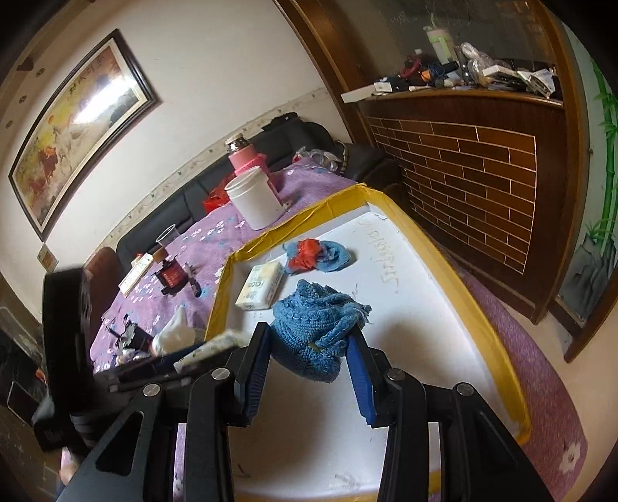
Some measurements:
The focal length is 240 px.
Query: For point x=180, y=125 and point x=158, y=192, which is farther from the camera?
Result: point x=158, y=192
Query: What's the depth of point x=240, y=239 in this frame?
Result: approximately 480 millimetres
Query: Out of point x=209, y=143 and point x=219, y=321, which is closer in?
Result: point x=219, y=321
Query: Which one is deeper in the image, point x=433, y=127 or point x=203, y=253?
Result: point x=433, y=127
